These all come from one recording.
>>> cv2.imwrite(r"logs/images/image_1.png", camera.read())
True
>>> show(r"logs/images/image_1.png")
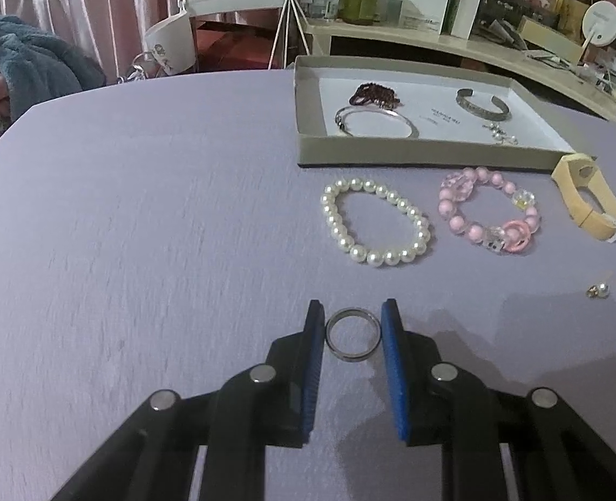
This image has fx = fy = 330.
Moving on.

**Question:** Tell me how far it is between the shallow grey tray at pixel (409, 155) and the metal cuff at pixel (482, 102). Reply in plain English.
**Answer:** The distance of the shallow grey tray at pixel (409, 155) from the metal cuff at pixel (482, 102) is about 8.1 inches.

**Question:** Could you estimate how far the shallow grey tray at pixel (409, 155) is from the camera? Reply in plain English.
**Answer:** The camera's distance to the shallow grey tray at pixel (409, 155) comes out to 9.1 inches.

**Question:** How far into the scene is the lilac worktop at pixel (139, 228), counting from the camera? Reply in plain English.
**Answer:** The depth of the lilac worktop at pixel (139, 228) is 7.8 inches.

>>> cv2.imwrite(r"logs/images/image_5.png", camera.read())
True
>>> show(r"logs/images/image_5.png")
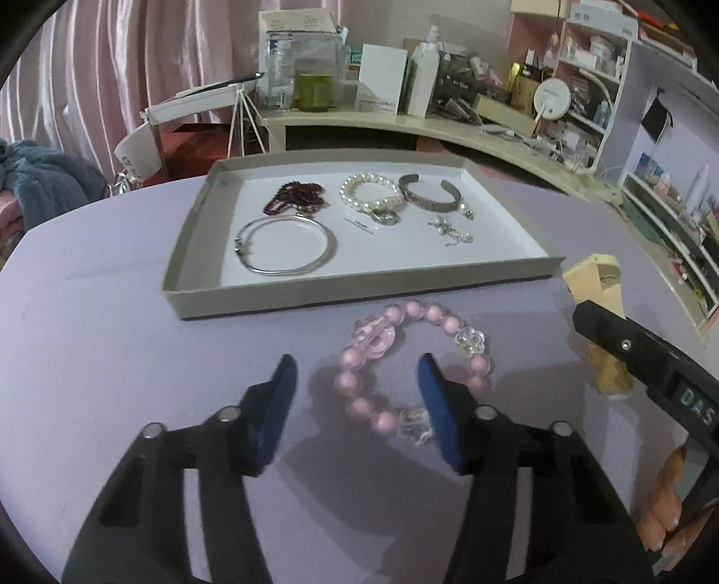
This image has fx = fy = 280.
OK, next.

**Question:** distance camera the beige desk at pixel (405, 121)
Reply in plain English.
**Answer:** The beige desk at pixel (405, 121) lies at roughly 22.1 inches from the camera.

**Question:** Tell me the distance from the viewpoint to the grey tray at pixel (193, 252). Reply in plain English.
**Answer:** The image puts the grey tray at pixel (193, 252) at a depth of 6.6 inches.

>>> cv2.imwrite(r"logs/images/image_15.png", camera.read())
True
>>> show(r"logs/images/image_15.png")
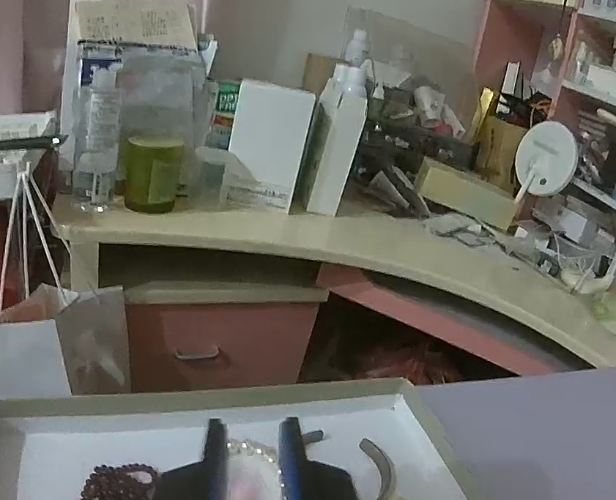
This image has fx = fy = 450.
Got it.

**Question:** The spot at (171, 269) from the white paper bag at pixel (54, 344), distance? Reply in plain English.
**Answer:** The spot at (171, 269) and the white paper bag at pixel (54, 344) sit about 8.6 inches from each other.

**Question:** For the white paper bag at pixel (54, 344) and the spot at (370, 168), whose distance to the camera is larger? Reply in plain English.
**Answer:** Of the two, the white paper bag at pixel (54, 344) and the spot at (370, 168), the farther is the spot at (370, 168).

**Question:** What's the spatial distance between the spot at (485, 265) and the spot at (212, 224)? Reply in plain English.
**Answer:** A string stretched from the spot at (485, 265) to the spot at (212, 224) would measure 17.8 inches.

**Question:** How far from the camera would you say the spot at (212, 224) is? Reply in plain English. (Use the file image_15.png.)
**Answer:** The spot at (212, 224) lies at roughly 23.1 inches from the camera.

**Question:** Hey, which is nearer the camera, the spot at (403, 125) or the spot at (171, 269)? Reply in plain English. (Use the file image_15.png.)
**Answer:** The nearer to the camera, of the spot at (403, 125) and the spot at (171, 269), is the spot at (171, 269).

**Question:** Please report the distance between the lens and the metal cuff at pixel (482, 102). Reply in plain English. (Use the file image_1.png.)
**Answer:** Seen from the camera, the metal cuff at pixel (482, 102) lies at a depth of 13.2 inches.

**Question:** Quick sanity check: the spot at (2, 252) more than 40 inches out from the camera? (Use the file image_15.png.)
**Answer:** No.

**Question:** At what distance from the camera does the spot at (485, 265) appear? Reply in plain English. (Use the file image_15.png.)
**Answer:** The spot at (485, 265) lies at roughly 28.5 inches from the camera.

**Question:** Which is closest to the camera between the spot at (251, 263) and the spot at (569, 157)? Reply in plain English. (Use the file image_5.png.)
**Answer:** Of the spot at (251, 263) and the spot at (569, 157), the shallower in depth is the spot at (251, 263).

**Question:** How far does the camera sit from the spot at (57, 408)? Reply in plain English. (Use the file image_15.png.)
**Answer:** From the lens, the spot at (57, 408) is about 8.8 inches away.

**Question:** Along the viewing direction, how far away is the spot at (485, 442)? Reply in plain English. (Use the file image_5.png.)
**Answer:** From where the picture was taken, the spot at (485, 442) is about 2.4 inches away.

